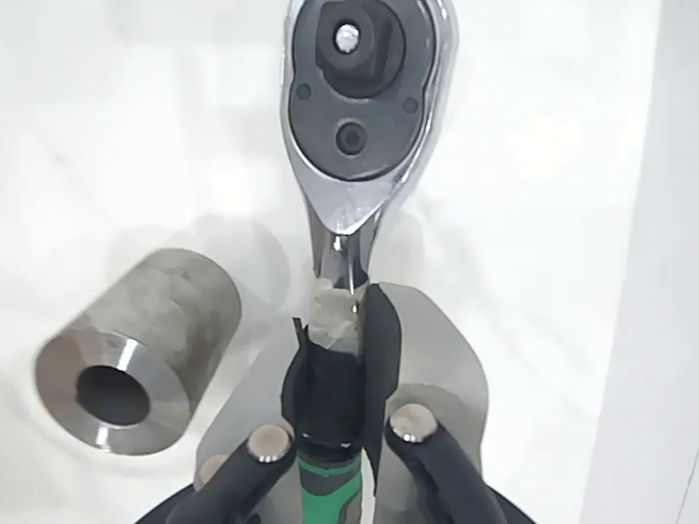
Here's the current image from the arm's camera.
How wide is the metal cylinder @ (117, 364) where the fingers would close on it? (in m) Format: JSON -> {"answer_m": 0.034}
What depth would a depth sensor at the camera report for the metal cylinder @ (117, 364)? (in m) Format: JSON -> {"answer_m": 0.102}
